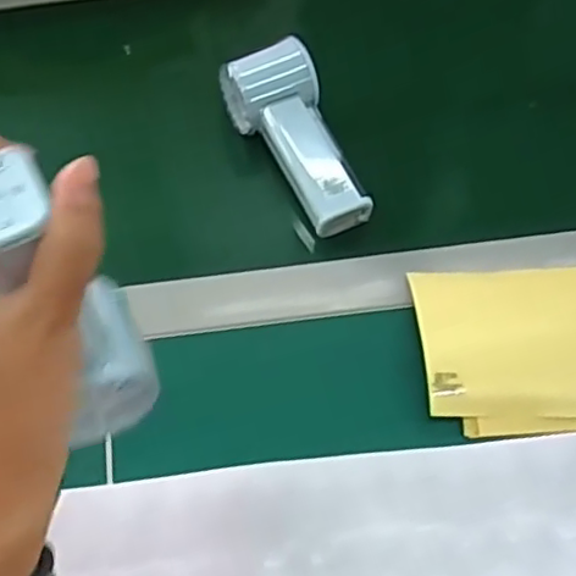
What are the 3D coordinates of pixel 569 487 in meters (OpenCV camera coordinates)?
(0.150, 0.108, 0.404)

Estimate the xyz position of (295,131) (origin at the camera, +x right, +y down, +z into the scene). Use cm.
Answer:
(0.4, -11.1, 50.5)

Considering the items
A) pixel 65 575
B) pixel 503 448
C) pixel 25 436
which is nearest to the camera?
pixel 25 436

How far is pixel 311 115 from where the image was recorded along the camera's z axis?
20.02 inches

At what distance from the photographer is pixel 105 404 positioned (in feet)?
1.026

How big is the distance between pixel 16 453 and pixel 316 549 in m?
0.199

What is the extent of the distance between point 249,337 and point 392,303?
10.1 cm

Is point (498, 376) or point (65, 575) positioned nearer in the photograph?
point (65, 575)

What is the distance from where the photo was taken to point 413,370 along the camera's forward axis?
43.7cm

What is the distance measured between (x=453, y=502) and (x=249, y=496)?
0.110m

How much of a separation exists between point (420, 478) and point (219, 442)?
0.122m

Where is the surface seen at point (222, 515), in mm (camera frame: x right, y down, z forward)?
(-36, 124, 386)

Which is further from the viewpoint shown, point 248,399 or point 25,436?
point 248,399

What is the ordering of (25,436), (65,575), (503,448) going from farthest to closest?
(503,448), (65,575), (25,436)

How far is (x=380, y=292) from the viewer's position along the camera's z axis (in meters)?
0.487

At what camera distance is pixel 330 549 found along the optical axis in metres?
0.378

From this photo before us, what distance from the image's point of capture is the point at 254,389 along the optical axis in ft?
1.462

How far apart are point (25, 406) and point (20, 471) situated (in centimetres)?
2.2

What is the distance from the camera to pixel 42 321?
0.748ft

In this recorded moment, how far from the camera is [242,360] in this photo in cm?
44.9

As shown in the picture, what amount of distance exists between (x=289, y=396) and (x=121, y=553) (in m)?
0.135

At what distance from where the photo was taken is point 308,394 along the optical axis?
440mm
